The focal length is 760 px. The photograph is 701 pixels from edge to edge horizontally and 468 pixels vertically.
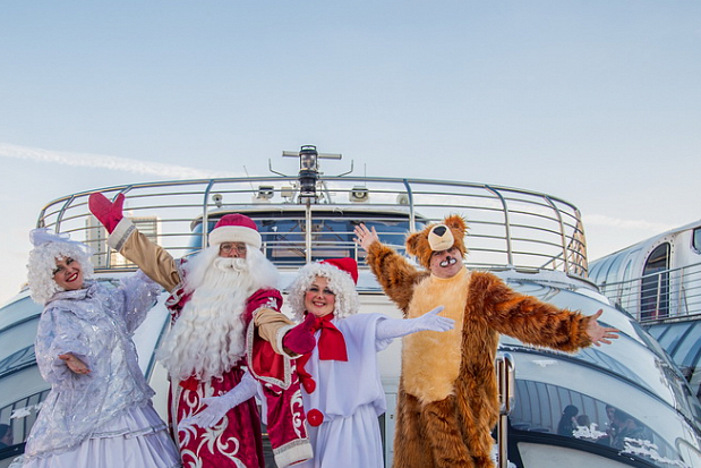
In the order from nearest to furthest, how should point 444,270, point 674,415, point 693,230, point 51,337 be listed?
1. point 51,337
2. point 444,270
3. point 674,415
4. point 693,230

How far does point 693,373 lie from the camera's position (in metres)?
12.0

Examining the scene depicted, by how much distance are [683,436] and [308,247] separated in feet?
9.48

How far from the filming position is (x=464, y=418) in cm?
371

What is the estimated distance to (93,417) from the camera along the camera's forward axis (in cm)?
328

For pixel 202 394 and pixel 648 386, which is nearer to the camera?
pixel 202 394

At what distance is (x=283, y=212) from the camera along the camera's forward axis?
24.2 feet

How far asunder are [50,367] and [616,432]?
359 centimetres

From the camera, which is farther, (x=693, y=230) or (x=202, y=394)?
(x=693, y=230)

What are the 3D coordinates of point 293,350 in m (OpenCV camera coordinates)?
(-0.24, 0.48, 3.12)

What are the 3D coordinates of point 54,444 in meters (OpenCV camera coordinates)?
(-1.29, 0.92, 3.23)

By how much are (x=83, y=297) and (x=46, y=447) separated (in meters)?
0.69

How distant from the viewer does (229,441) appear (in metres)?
3.39

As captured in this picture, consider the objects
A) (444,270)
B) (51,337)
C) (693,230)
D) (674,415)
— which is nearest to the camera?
(51,337)

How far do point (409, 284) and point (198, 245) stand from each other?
338 centimetres

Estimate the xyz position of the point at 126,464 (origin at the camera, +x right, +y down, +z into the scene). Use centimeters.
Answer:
(-99, 102, 328)

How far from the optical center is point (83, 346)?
3299 millimetres

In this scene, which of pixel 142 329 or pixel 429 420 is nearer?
pixel 429 420

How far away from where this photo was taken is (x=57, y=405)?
10.8 ft

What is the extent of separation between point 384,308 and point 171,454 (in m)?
2.14

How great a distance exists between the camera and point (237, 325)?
3.46 metres

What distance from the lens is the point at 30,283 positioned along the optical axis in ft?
11.5

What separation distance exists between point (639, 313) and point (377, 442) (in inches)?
527
